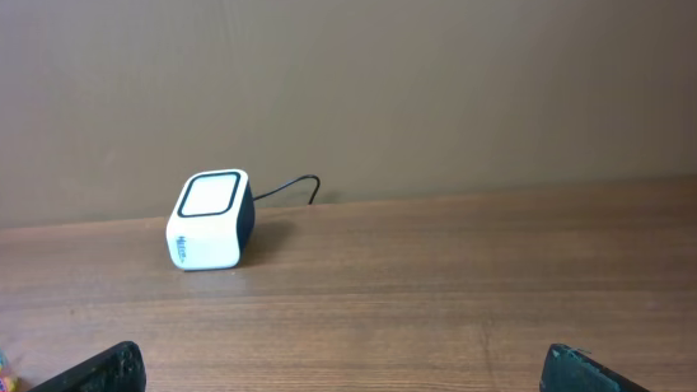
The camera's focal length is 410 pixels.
Is the white box-shaped scanner at (210, 225) at a distance of less than 30 cm from the tips of the gripper fingers? Reply YES or NO.
Answer:
NO.
